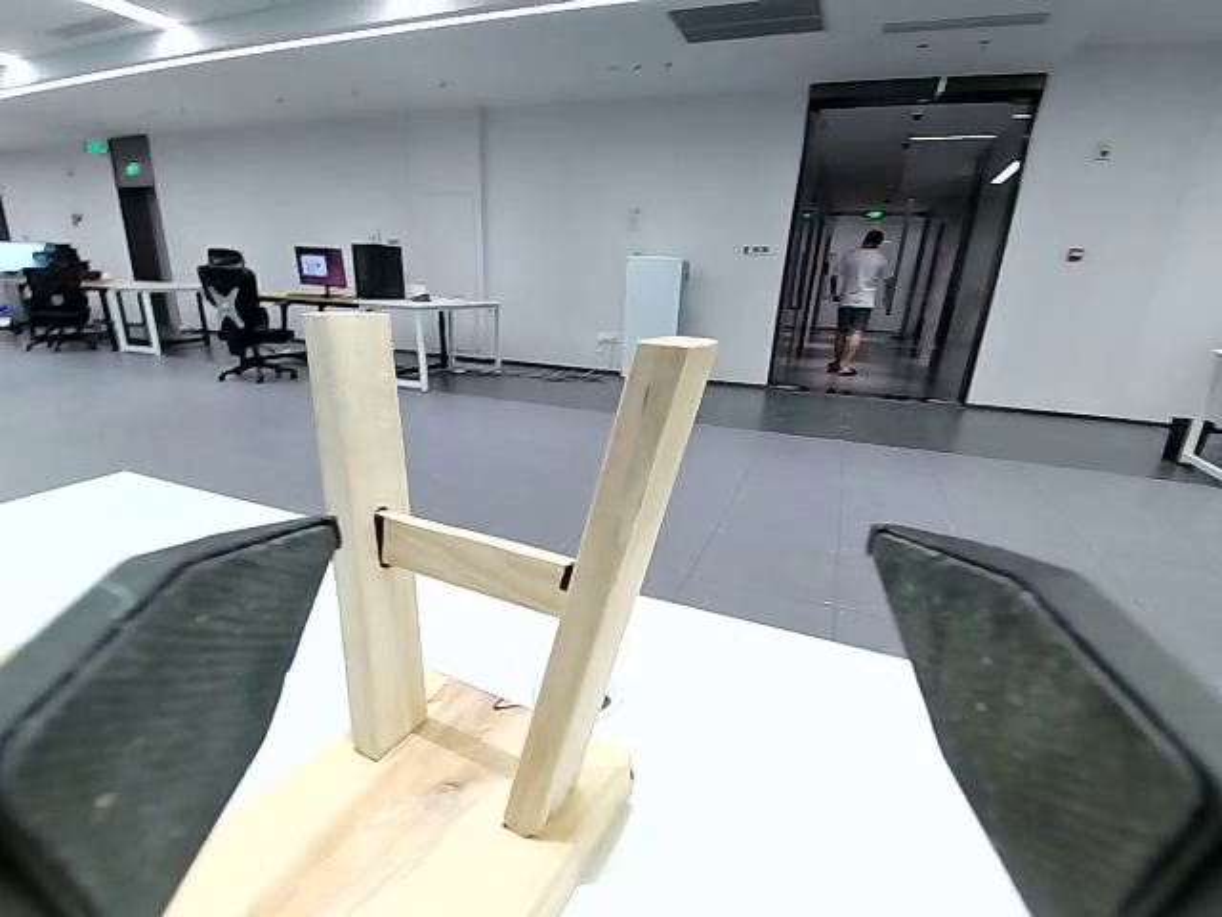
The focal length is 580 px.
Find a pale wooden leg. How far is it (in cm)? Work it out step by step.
Position in the image: (358, 421)
Edges: (346, 314), (394, 746)
Size in the image = √((394 - 346)² + (746 - 314)²) = 435 px
Physical size ≈ 21.5 cm
Depth = focal length · physical size / size in the image = 580 · 21.5 / 435 = 28.7 cm
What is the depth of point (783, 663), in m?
0.414
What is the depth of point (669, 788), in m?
0.307
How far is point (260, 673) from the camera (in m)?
0.073
